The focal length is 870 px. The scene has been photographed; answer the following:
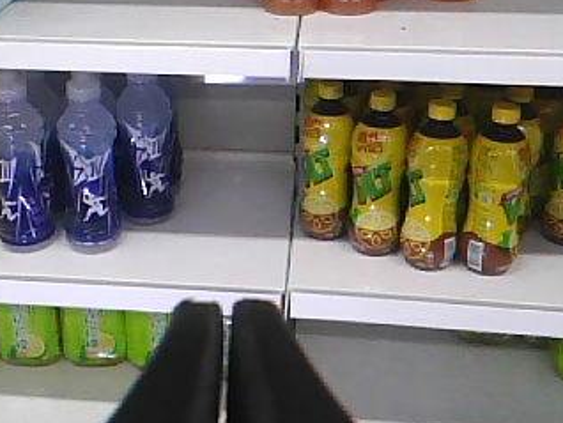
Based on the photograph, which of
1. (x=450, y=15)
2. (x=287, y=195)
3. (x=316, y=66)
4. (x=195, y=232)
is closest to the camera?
(x=316, y=66)

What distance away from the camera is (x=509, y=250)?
1.042 m

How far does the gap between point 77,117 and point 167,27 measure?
167mm

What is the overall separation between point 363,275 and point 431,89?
0.233 metres

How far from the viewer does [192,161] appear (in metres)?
1.303

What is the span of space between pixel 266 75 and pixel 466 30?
221mm

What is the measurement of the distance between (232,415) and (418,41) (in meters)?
0.828

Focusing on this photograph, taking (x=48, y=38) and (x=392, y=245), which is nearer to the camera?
(x=48, y=38)

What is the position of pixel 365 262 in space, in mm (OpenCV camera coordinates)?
(101, 62, 1078)

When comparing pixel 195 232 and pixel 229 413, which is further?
pixel 195 232

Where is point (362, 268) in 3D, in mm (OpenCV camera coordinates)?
(96, 68, 1067)

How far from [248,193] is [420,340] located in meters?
0.355

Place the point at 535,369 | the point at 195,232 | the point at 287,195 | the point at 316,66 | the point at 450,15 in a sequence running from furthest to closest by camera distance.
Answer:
the point at 535,369, the point at 287,195, the point at 195,232, the point at 450,15, the point at 316,66

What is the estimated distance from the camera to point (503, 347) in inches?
52.87

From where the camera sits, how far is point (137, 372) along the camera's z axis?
4.201 feet

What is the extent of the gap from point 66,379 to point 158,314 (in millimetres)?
180

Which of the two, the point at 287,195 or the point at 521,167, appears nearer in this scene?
the point at 521,167

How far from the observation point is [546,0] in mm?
1034

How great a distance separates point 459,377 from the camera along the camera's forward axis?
1.288 m

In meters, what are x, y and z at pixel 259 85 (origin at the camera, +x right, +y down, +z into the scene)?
(-0.032, -0.183, 1.268)

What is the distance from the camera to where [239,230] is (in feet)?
3.751

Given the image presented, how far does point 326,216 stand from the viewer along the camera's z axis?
110.7 cm

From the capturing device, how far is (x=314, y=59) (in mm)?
882
